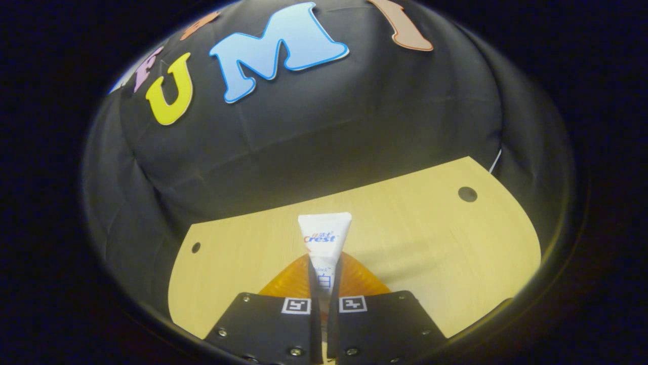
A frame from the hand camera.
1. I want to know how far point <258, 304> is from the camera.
0.064 m.
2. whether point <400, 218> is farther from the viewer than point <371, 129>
No.
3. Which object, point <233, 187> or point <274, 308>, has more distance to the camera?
Point <233, 187>.
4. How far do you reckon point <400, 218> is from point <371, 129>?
0.246 m.
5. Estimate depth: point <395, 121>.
0.345 m.
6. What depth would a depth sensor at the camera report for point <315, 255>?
0.128 m.
